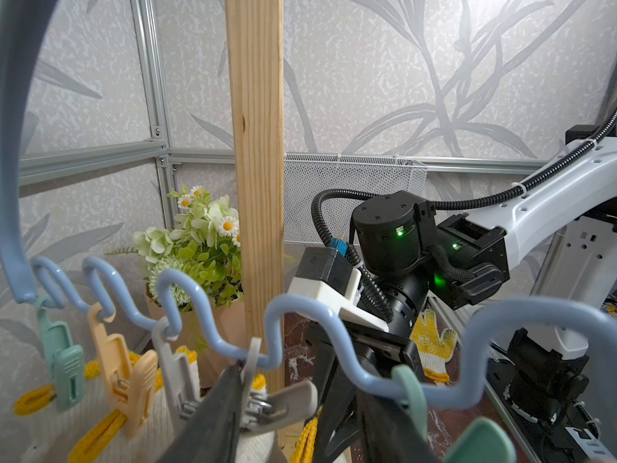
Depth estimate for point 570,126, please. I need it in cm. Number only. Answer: 61.7
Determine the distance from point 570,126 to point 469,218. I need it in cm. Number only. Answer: 56.4
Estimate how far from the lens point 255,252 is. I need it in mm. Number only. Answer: 284
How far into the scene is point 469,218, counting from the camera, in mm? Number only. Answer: 302
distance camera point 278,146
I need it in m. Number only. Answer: 0.244
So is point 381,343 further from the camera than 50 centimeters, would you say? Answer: No.
